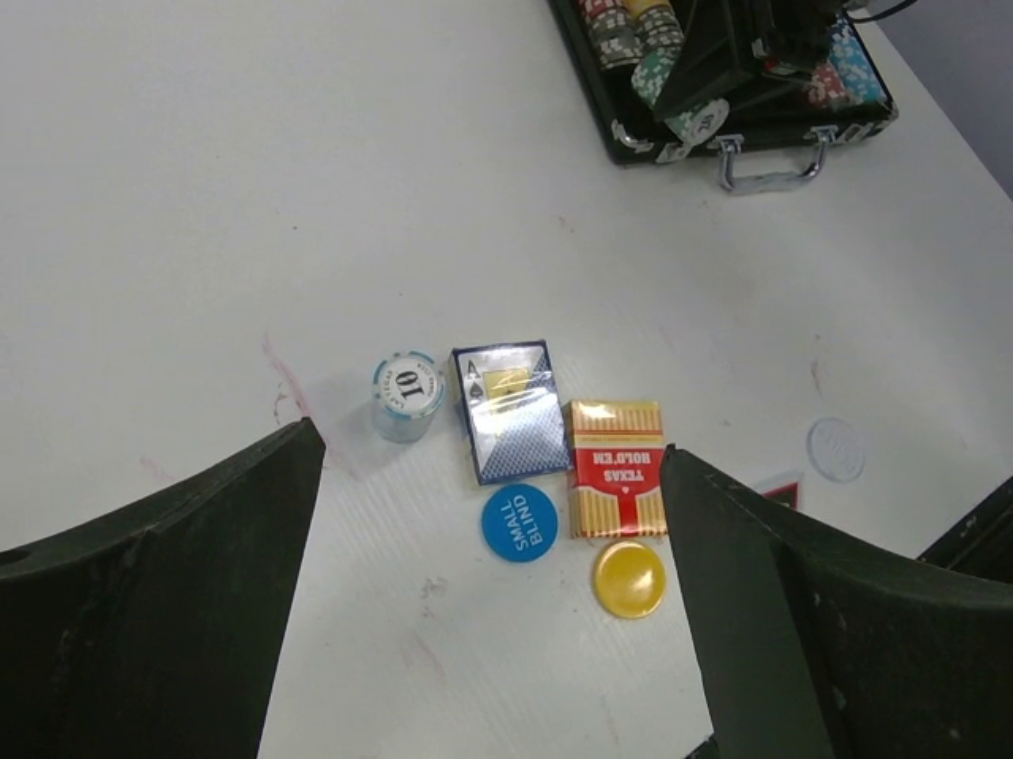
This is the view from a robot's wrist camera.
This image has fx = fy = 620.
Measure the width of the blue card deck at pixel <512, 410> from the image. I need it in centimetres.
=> About 6 cm.
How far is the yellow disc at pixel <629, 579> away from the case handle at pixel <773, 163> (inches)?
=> About 16 in.
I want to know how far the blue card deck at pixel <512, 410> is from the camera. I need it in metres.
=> About 0.40 m.
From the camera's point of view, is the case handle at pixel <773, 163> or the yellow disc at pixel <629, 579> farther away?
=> The case handle.
